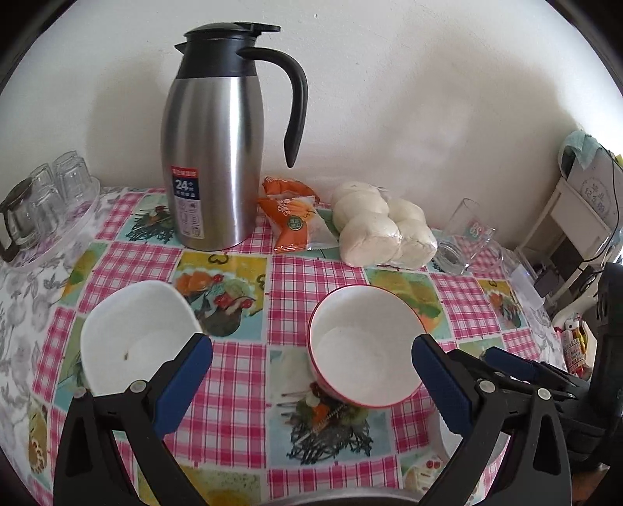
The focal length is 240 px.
point (333, 185) or point (211, 156) nearer camera: Point (211, 156)
point (300, 271) depth (from camera): 298 millimetres
dist point (333, 185) to point (440, 454): 440 millimetres
sensor-to-point (296, 471) distance: 150 millimetres
